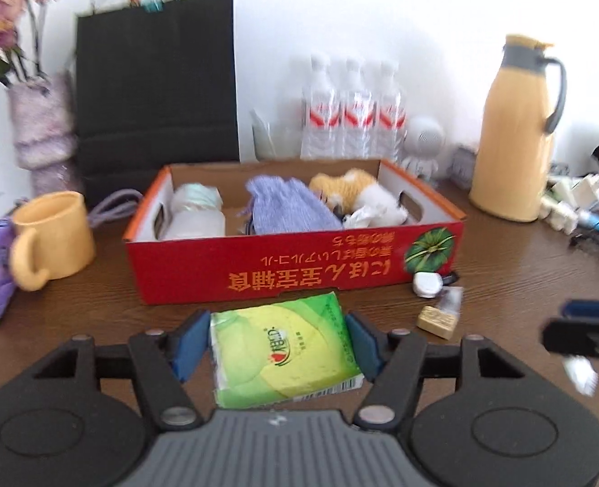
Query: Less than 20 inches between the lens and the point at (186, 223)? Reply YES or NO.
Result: YES
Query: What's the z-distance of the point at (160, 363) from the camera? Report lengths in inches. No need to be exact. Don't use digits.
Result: Three inches
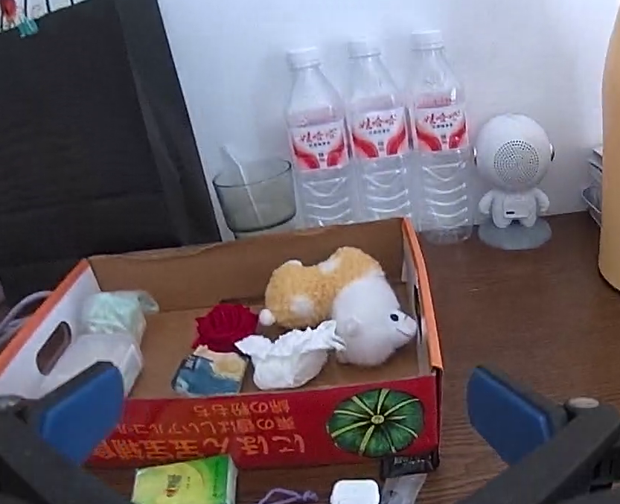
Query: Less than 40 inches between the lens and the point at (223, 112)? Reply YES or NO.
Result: YES
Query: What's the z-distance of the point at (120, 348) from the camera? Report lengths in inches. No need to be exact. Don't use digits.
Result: Eighteen inches
